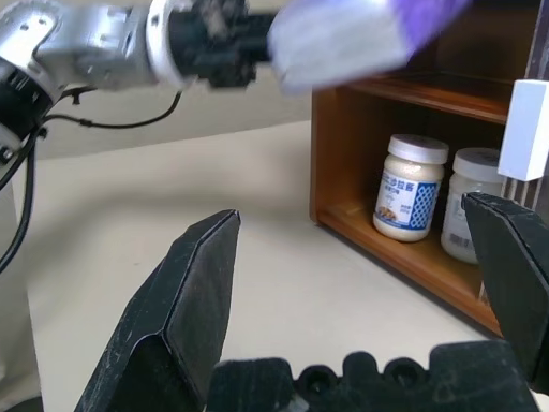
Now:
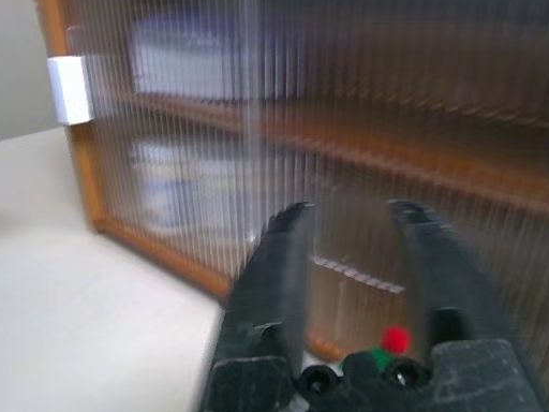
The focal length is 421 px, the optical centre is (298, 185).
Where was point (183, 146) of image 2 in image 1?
[449, 148]
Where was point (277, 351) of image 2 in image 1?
on the gripper
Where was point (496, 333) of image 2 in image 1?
on the gripper
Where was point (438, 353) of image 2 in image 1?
on the gripper
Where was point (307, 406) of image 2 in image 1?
on the gripper
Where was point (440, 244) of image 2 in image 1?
on the gripper
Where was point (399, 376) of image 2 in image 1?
on the gripper
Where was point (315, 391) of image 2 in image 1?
on the gripper
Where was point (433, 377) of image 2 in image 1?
on the gripper
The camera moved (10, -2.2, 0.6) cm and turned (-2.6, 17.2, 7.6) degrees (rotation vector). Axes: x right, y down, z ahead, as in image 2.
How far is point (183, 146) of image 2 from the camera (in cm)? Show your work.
Match in image 1: (449, 148)
Lens distortion: small
Corrected for the turn = (449, 148) rotated by (2.6, -17.2, -7.6) degrees = (310, 121)
Parallax in x = 310 - 183 = 127 px
Pixels from centre = 310 - 298 = 12 px
Depth = (focal length · move right - pixels from centre · move ahead) / parallax = (421 · 10 - 12 · 0.6) / 127 = (4210 - 7.2) / 127 = 4202.8 / 127 = 33.1 cm
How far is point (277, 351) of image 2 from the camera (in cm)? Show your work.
Match in image 1: it moves with the camera, so can't triangulate
Estimated depth ≈ 7.0 cm
